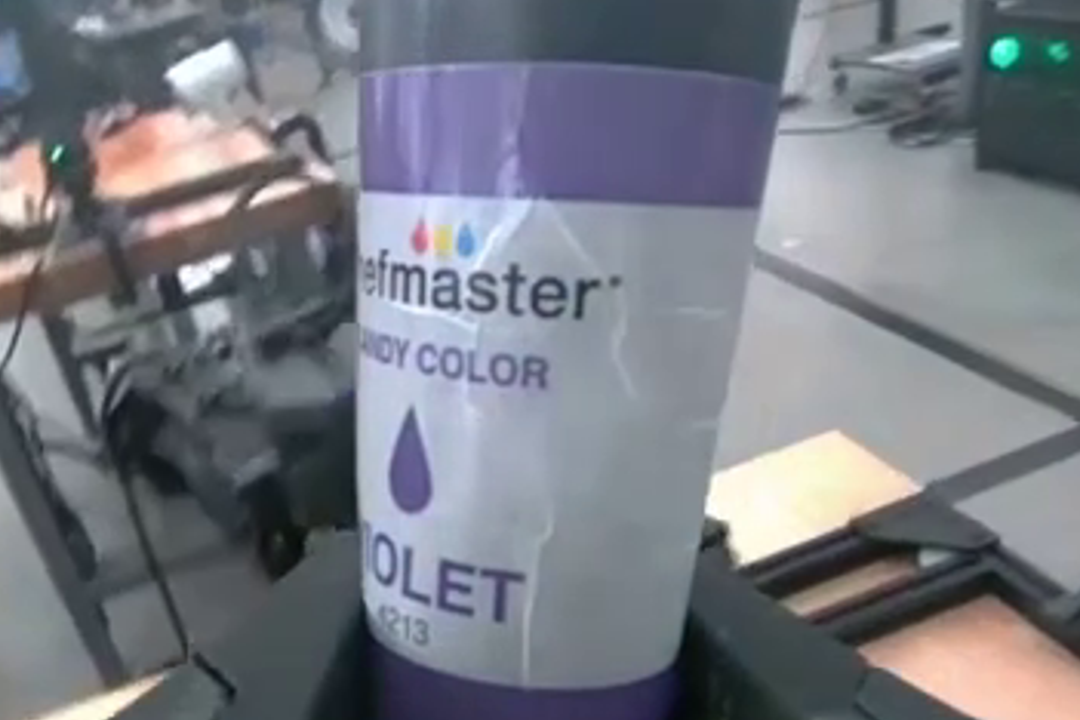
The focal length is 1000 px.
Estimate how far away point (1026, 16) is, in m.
2.990
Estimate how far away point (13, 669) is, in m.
2.078
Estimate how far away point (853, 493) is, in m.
0.694
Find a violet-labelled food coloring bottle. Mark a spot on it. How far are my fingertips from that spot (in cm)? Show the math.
Where the fingertips would meet: at (502, 599), depth ≈ 10.9 cm
Violet-labelled food coloring bottle: at (546, 407), depth ≈ 7.4 cm
Ahead = object depth - fingertip depth = 7.4 - 10.9 = -3.5 cm
Right of the fingertips ≈ 0.0 cm
Down from the fingertips ≈ -2.0 cm
Straight-line distance = sqrt(ahead^2 + right^2 + down^2) = sqrt((-3.5)^2 + 0.0^2 + (-2.0)^2) = 4.0 cm
